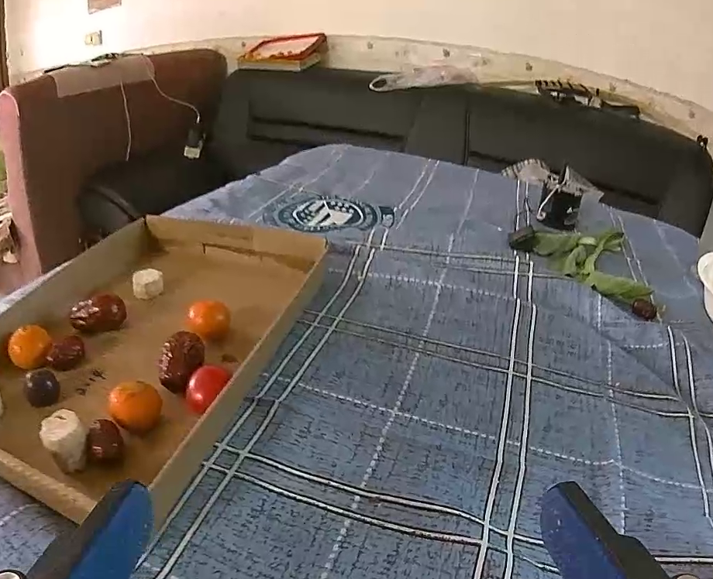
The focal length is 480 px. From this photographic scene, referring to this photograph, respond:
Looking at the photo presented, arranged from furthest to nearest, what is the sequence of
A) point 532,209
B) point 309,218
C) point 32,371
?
1. point 532,209
2. point 309,218
3. point 32,371

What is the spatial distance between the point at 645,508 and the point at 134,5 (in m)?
2.714

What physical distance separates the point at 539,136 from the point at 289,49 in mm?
957

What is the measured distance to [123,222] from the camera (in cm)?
137.8

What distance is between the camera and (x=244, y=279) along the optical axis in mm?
413

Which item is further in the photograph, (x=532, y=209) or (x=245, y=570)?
(x=532, y=209)

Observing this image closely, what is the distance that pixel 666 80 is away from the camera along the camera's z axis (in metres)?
1.232

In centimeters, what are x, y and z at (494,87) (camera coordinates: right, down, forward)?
(44.5, -66.7, 141.3)

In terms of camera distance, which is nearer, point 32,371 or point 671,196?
point 32,371

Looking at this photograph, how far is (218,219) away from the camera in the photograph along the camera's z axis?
525mm

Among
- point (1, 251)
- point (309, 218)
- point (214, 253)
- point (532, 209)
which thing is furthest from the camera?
point (1, 251)

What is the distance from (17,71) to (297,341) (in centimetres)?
358.6

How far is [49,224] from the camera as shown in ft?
4.517

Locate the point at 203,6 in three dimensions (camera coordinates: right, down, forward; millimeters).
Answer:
(-678, -1318, 1824)

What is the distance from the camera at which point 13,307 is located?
301 mm

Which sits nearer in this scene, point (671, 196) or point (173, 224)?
point (173, 224)

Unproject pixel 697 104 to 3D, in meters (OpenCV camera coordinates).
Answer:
(1.127, -0.659, 1.204)

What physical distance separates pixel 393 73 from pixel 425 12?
0.295m

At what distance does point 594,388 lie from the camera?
0.321m

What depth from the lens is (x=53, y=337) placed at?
322 mm

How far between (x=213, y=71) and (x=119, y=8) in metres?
0.910

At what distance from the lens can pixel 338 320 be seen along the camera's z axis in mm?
376

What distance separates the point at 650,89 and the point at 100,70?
1835 millimetres
